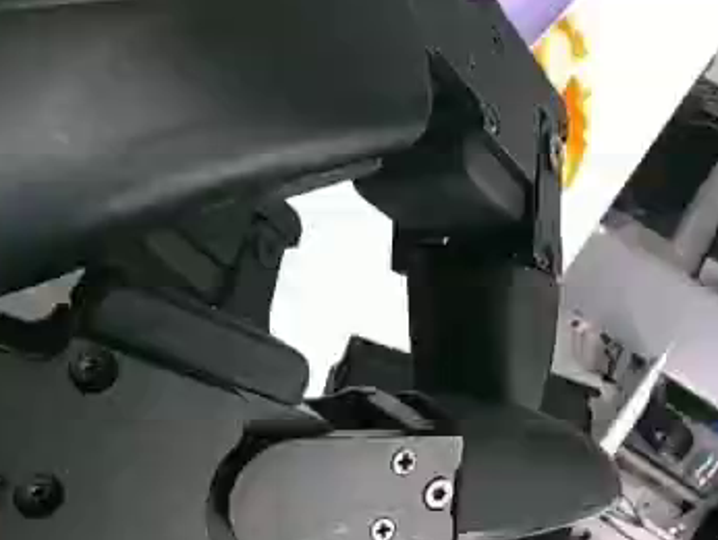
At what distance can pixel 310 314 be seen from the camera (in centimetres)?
38.2

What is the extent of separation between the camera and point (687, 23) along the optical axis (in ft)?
2.247

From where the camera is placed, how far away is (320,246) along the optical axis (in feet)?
1.171

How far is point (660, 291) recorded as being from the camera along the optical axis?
3192mm

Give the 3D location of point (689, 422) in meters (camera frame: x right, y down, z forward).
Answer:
(1.978, 0.911, 4.663)

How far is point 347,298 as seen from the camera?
16.06 inches

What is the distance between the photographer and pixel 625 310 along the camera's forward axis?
3241mm

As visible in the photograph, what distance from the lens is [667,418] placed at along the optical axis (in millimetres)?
4709

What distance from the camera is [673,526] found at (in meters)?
4.714

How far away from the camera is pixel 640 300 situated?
126.97 inches
